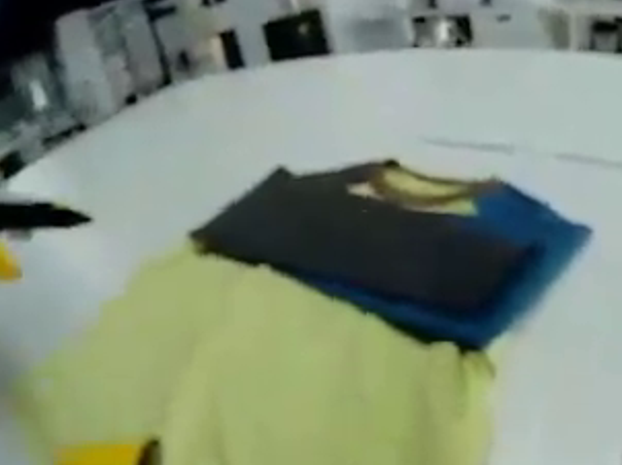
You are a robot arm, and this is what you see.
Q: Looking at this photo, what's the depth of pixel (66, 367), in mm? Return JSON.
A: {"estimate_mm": 321}
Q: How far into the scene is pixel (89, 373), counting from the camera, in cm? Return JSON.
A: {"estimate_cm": 30.6}
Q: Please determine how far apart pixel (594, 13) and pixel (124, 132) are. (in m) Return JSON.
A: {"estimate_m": 2.388}
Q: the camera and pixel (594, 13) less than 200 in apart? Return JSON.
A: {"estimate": true}
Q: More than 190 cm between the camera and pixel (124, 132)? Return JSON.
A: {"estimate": false}
